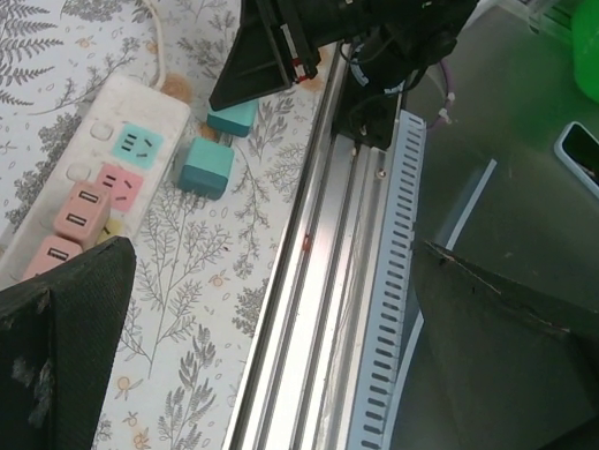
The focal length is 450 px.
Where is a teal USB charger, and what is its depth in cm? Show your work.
Position in the image: (235, 118)
Edges: (207, 118), (255, 118)
Size in pixels = 255 - 207 = 48 px
Actual size ~ 4.4 cm
Distance = focal length * actual size / size in pixels = 450 * 4.4 / 48 = 41.3 cm
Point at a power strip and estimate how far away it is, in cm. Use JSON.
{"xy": [111, 166], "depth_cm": 36.7}
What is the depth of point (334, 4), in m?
0.350
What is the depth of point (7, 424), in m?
0.080
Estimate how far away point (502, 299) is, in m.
0.090
